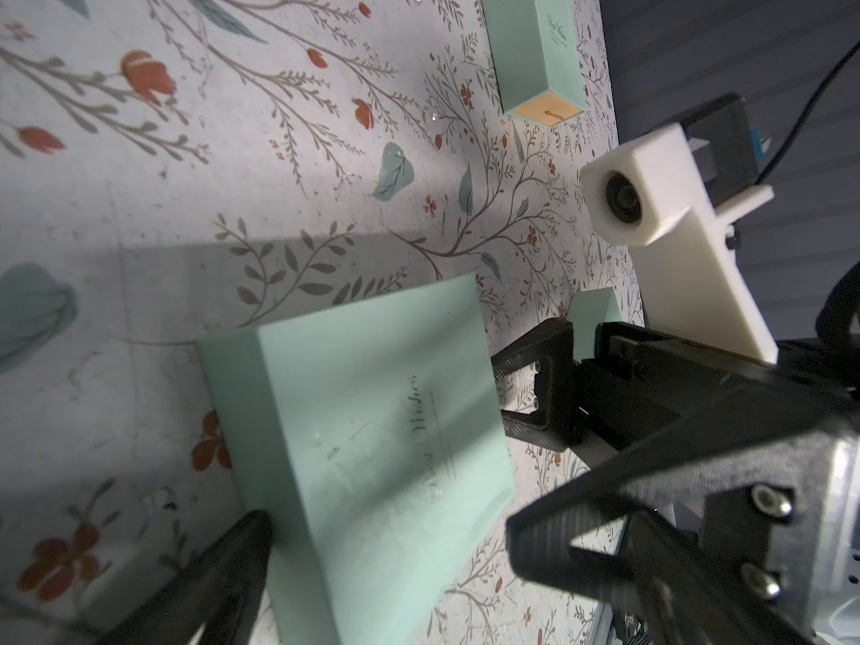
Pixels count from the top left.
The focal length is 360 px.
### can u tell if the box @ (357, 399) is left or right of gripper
Left, as far as I can tell.

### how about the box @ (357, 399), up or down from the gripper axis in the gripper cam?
Shift up.

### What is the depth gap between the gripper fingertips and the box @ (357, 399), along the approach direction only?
Around 1.5 cm forward.

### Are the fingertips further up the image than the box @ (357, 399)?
No.

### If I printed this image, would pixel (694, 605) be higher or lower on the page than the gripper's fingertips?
Pixel (694, 605) is lower in the image.

